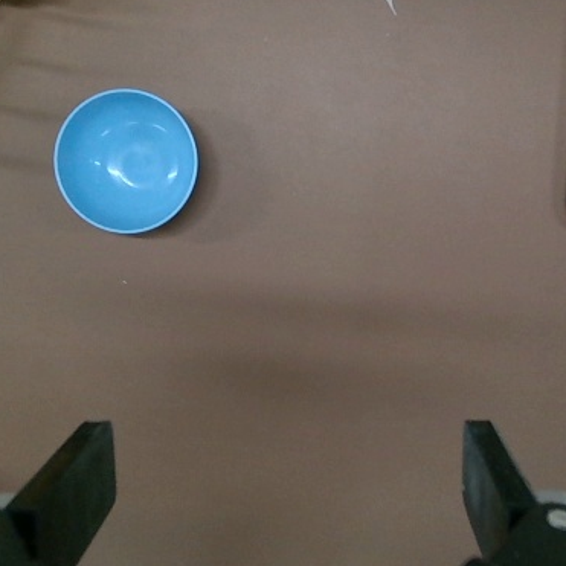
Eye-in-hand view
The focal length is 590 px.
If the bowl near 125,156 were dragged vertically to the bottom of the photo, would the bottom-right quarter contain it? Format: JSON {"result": "no"}
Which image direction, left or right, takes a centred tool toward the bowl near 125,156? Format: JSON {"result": "left"}
